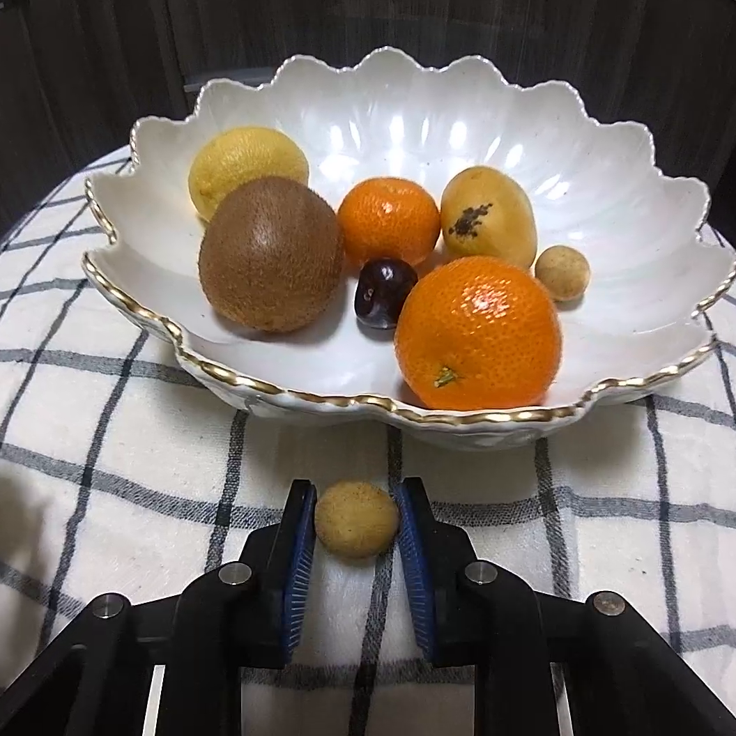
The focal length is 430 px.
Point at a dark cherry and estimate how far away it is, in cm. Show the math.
Pixel: (384, 293)
Endpoints: (364, 327), (396, 259)
Span in pixels = sqrt((396 - 364)^2 + (327 - 259)^2) = 75 px
True span: about 2.9 cm
Depth = focal length * true span / span in pixels = 430 * 2.9 / 75 = 16.6 cm
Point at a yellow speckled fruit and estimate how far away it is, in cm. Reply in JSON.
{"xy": [488, 215], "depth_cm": 15.3}
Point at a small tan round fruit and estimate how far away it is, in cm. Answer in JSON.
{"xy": [356, 518], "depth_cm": 11.3}
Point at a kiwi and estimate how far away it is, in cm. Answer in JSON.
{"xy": [267, 262], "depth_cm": 14.4}
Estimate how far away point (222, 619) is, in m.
0.064
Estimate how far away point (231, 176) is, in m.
0.170
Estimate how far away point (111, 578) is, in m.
0.123
